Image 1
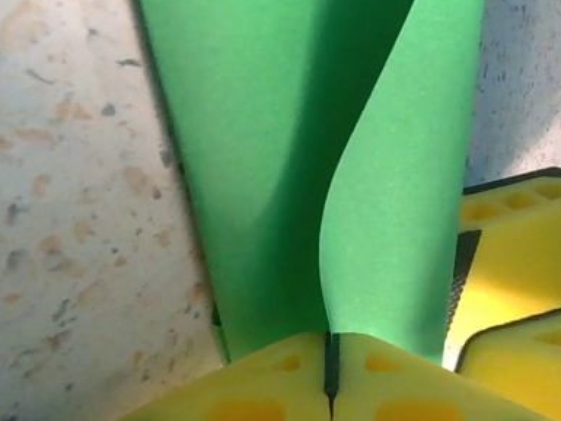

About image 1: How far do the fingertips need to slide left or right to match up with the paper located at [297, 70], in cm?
0.5 cm to the left
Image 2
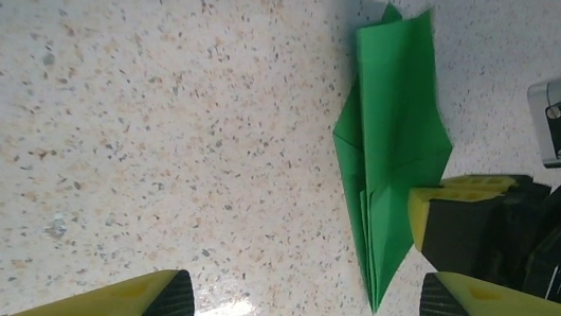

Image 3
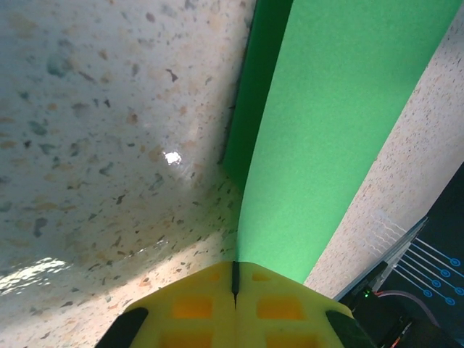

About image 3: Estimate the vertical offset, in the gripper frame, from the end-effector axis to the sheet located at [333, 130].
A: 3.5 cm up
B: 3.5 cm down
A
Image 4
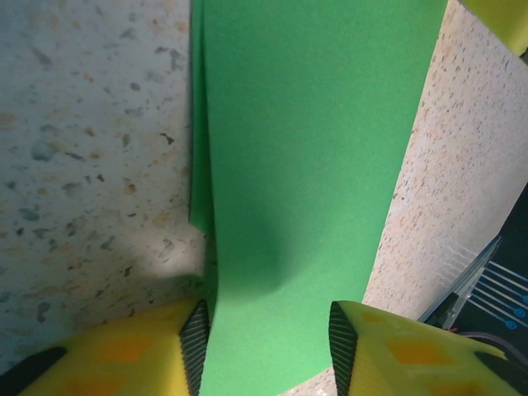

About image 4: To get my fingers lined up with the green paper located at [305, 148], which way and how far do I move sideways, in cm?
1.1 cm to the right
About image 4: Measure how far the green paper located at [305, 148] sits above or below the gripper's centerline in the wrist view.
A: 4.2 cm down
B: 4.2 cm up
B
